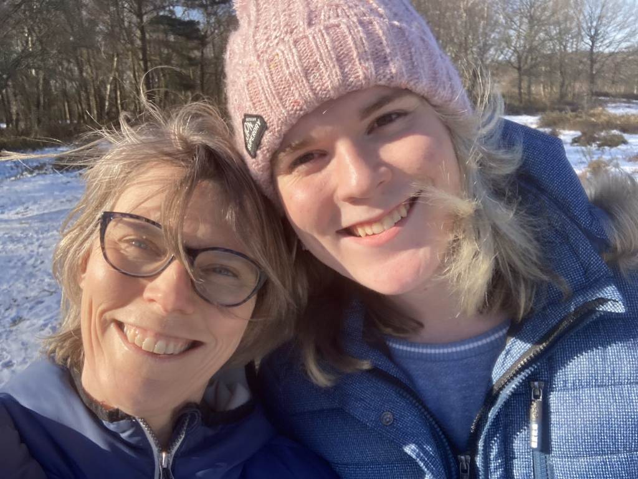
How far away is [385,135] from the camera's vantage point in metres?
1.49

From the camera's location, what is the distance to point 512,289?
1729 millimetres

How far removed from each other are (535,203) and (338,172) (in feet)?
2.41

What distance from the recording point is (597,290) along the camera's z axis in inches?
60.5

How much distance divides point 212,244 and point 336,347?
0.62 metres

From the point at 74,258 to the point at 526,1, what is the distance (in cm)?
4081

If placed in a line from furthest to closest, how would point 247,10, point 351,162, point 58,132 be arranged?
point 58,132 → point 247,10 → point 351,162

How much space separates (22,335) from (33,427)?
3.81m

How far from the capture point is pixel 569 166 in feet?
5.69

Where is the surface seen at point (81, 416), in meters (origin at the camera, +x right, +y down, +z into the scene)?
(-0.69, 0.51, 1.48)

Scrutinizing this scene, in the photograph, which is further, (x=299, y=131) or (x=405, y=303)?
(x=405, y=303)

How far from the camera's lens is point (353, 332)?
6.11 feet

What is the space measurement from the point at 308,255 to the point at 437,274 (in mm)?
492

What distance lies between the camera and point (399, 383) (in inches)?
67.8

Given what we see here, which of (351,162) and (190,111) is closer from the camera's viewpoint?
(351,162)

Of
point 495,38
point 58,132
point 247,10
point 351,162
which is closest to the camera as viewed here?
point 351,162

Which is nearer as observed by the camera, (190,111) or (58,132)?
(190,111)

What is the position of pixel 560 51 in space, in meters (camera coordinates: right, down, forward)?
(16.63, -12.96, 35.22)

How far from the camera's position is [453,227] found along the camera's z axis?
1.62 m

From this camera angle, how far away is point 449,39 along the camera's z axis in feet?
80.3

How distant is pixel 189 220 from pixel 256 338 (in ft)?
1.90

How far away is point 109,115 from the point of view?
20469mm

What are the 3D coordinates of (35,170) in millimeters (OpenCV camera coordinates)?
(-6096, -1486, 10984)
